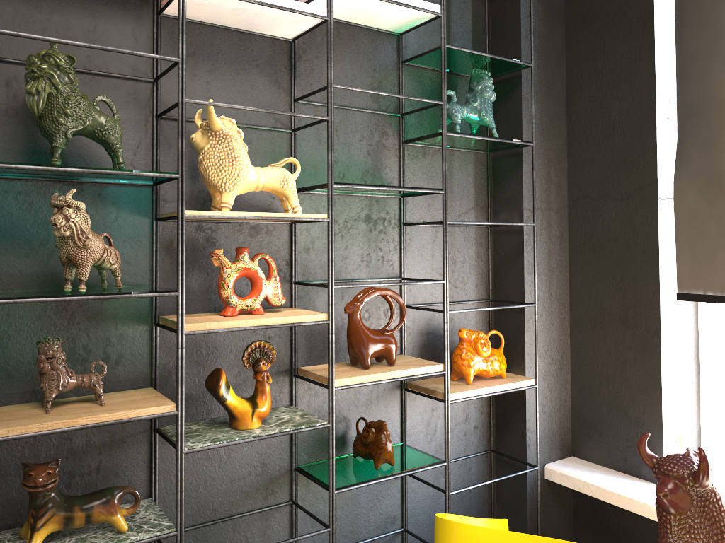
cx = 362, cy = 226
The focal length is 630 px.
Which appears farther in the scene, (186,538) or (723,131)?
(723,131)

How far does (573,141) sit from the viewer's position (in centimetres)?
286

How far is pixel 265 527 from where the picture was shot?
2200 mm

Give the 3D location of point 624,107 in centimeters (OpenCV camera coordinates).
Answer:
(111, -50, 264)

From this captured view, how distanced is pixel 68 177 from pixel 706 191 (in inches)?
87.2

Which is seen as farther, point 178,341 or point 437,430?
point 437,430

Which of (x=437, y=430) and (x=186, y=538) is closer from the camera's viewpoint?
(x=186, y=538)

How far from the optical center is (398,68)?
2.59 m

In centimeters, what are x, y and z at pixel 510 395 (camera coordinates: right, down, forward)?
(65, 75, 276)

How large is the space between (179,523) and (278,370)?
0.62 meters

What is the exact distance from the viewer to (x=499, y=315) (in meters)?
2.82

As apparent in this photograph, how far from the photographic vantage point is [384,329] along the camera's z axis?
233cm

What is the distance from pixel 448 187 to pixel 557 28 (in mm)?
918

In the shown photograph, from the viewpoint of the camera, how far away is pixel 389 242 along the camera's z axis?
253cm

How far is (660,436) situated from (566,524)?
0.65 metres

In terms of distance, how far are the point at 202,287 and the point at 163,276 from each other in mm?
138

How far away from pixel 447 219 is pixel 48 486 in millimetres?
1517

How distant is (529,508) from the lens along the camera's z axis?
8.79ft

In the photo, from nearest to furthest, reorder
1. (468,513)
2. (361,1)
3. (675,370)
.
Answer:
(361,1), (675,370), (468,513)

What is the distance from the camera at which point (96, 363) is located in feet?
5.85

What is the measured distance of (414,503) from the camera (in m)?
2.57

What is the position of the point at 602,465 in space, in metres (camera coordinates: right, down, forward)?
(1.04, 1.04, 2.71)

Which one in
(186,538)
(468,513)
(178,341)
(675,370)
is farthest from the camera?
(468,513)
